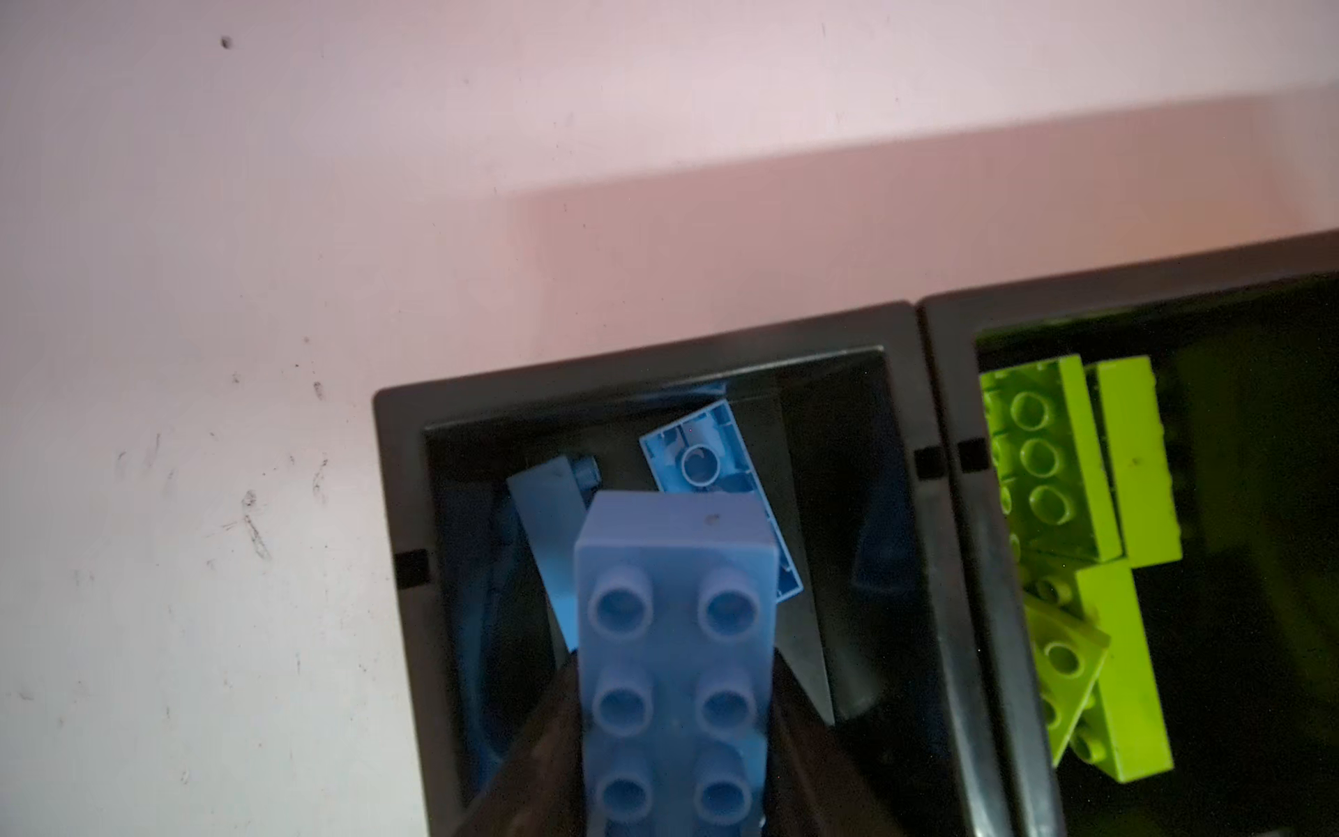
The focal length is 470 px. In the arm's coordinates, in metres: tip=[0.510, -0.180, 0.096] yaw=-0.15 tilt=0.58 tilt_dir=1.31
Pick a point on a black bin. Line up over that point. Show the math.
Black bin: pixel (405, 492)
Spot straight below the gripper: (669, 681)
Gap right in the picture ≈ -0.055 m
Gap up in the picture ≈ 0.034 m
Picture right, in the arm's axes = (cos(yaw), sin(yaw)) = (cos(-0.15), sin(-0.15)) = (0.989, -0.149)
Picture up, in the arm's axes = (-sin(yaw), cos(yaw)) = (0.149, 0.989)
Move = gap right · picture right + gap up · picture up = -0.055 · (0.989, -0.149) + 0.034 · (0.149, 0.989) = (-0.049, 0.042) m
Goal = tip + move = (0.510, -0.180) + (-0.049, 0.042) = (0.461, -0.138) m
Distance to move = √((-0.049)² + 0.042²) = 0.065 m
Lined up before the move (within 0.02 m)? 0.065 ≥ 0.02, so no
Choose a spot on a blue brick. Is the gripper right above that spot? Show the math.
Blue brick: pixel (677, 572)
Spot straight below the gripper: (669, 681)
Gap right in the picture ≈ -0.001 m
Gap up in the picture ≈ 0.024 m
Picture right, in the arm's axes = (cos(yaw), sin(yaw)) = (cos(-0.15), sin(-0.15)) = (0.989, -0.149)
Picture up, in the arm's axes = (-sin(yaw), cos(yaw)) = (0.149, 0.989)
Move = gap right · picture right + gap up · picture up = -0.001 · (0.989, -0.149) + 0.024 · (0.149, 0.989) = (0.003, 0.024) m
Goal = tip + move = (0.510, -0.180) + (0.003, 0.024) = (0.513, -0.156) m
Distance to move = √(0.003² + 0.024²) = 0.024 m
Lined up (within 0.02 m)? 0.024 ≥ 0.02, so no
